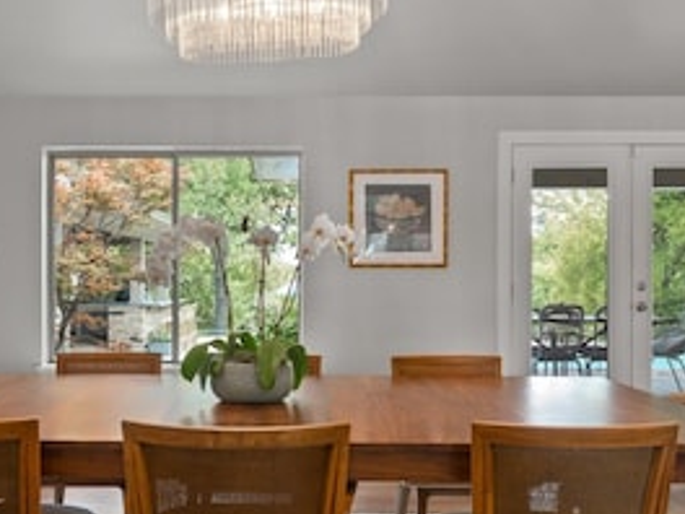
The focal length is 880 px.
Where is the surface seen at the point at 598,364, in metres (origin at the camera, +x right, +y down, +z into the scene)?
(1.66, 0.71, 5.83)

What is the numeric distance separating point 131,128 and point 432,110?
76.8 inches

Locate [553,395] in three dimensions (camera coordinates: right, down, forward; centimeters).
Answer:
(63, 42, 265)

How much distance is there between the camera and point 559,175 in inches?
229

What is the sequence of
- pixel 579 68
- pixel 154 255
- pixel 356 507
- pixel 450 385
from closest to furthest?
pixel 154 255
pixel 450 385
pixel 356 507
pixel 579 68

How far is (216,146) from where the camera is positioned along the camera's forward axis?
5.72 meters

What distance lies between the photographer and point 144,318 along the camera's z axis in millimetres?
5752

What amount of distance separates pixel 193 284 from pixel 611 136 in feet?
9.41

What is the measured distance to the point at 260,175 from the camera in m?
5.78

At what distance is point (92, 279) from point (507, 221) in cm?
273

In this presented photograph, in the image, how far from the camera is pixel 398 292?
18.8 feet

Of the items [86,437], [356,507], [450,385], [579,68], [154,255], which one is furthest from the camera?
[579,68]

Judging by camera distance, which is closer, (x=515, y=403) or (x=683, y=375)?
(x=515, y=403)

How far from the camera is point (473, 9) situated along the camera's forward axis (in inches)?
196

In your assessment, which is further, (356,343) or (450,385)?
(356,343)

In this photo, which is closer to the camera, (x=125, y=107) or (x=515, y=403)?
(x=515, y=403)

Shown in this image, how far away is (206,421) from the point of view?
215cm

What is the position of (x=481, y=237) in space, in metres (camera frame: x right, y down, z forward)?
(0.89, -0.12, 5.75)

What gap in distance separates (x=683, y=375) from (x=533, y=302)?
3.62 ft

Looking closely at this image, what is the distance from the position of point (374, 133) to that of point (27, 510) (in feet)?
14.1

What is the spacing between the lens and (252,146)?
18.8ft

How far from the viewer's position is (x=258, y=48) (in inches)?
107

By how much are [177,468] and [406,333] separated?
4.10 meters
